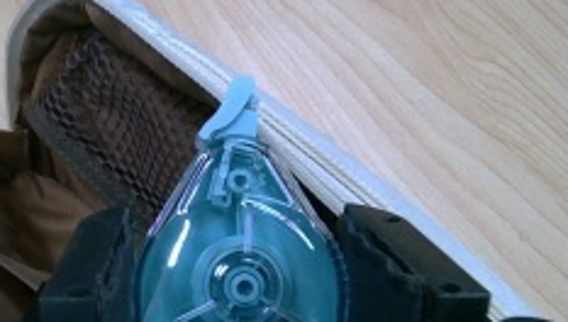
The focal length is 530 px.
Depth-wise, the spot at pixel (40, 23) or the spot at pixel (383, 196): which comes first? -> the spot at pixel (383, 196)
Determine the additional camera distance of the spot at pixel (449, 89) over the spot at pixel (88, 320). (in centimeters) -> approximately 22.2 cm
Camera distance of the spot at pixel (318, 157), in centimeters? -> approximately 10.7 cm
